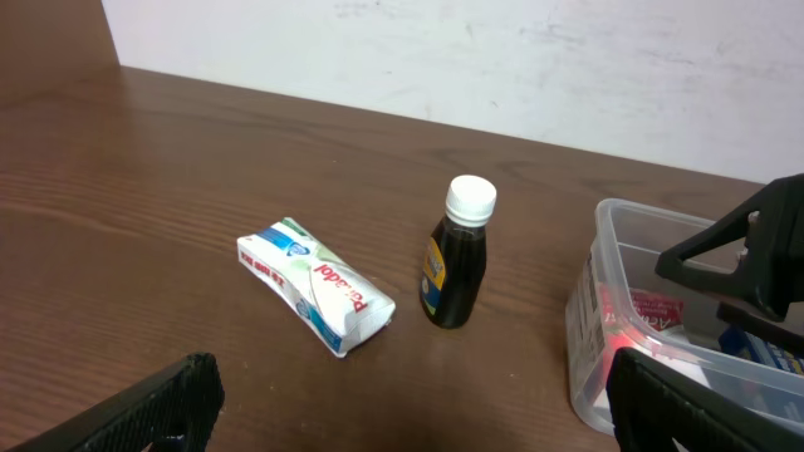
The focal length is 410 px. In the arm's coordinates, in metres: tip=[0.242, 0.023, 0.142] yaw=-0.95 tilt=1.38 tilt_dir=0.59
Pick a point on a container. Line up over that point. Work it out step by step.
Container: pixel (641, 230)
Spot straight below the gripper: below the picture
Offset right in the picture ≈ 0.180 m
Offset up in the picture ≈ 0.173 m
Picture right, in the arm's axes = (cos(yaw), sin(yaw)) = (cos(-0.95), sin(-0.95)) = (0.582, -0.813)
Picture up, in the arm's axes = (-sin(yaw), cos(yaw)) = (0.813, 0.582)
Move = offset right · picture right + offset up · picture up = 0.180 · (0.582, -0.813) + 0.173 · (0.813, 0.582) = (0.245, -0.046) m
Goal = tip + move = (0.242, 0.023) + (0.245, -0.046) = (0.487, -0.023) m
Length of the move = √(0.245² + (-0.046)²) = 0.249 m
Lined up to begin with (within 0.02 m)? 0.249 ≥ 0.02, so no
